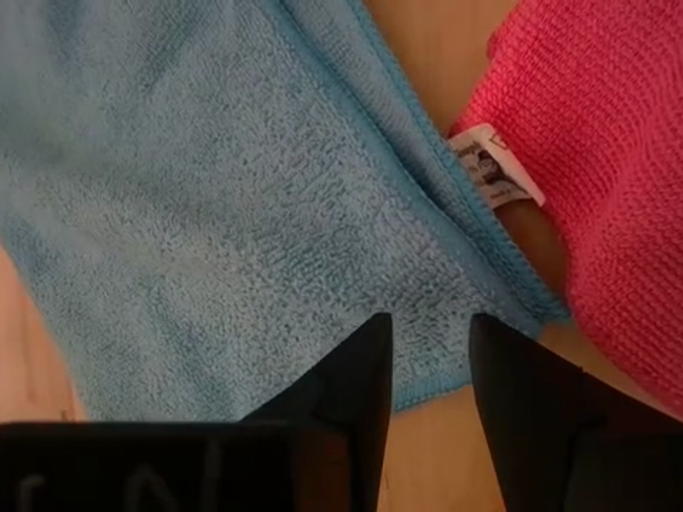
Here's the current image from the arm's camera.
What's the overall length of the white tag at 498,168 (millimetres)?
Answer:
about 23 mm
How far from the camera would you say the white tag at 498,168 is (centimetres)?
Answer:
about 12.1 cm
